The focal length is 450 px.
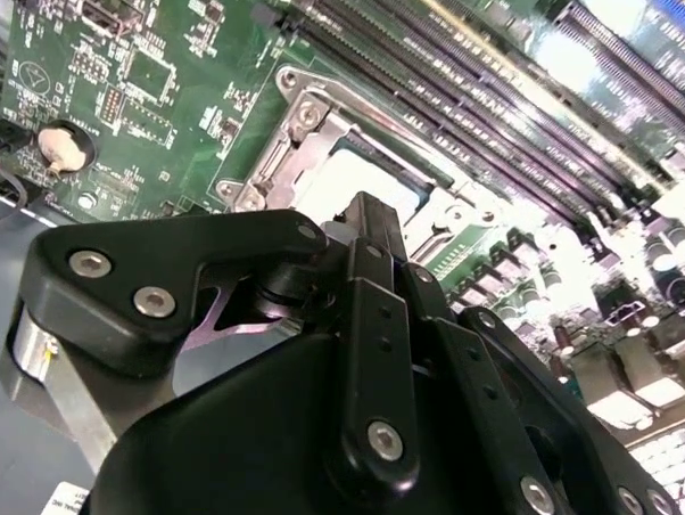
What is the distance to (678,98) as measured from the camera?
0.142 metres

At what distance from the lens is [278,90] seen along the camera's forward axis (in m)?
0.166

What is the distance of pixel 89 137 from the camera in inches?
7.41

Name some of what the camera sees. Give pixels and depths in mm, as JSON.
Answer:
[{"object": "cpu", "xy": [343, 177], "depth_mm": 176}]

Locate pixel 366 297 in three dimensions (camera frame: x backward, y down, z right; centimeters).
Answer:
(-9.6, 0.9, 0.5)

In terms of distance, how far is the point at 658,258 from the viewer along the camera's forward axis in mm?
180

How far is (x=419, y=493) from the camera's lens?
0.069 m

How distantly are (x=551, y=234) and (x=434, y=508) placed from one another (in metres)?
0.150

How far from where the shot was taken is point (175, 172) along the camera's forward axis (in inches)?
7.60

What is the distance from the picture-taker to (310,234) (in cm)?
11.6

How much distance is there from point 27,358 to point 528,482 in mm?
86

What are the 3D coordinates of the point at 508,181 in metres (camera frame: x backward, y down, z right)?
(-0.174, -0.029, 0.064)

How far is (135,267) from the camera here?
7.9cm

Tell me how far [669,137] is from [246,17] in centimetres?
15.5

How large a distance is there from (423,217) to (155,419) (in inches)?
5.56

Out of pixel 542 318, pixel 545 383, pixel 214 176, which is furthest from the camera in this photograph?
pixel 542 318

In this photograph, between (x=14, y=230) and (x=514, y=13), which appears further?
(x=14, y=230)

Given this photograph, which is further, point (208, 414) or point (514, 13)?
point (514, 13)
